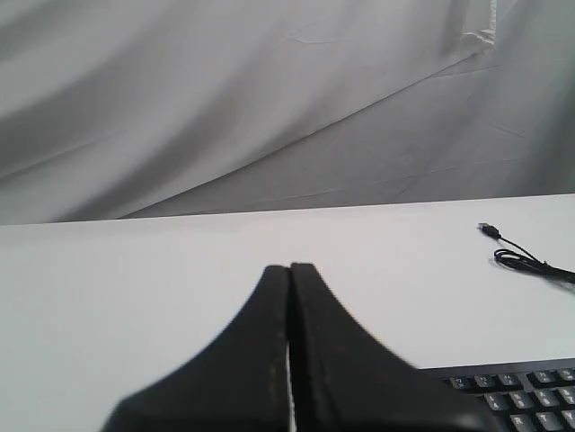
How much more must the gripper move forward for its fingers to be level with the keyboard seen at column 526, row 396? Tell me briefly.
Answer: 0.072 m more.
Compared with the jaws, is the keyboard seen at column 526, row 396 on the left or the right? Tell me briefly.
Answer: The keyboard seen at column 526, row 396? right.
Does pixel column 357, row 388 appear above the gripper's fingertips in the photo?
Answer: No.
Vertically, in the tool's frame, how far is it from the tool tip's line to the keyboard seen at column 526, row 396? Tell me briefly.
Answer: 0.099 m down in the tool frame.
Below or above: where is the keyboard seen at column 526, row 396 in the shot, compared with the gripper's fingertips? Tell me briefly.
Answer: In the shot, the keyboard seen at column 526, row 396 is below the gripper's fingertips.
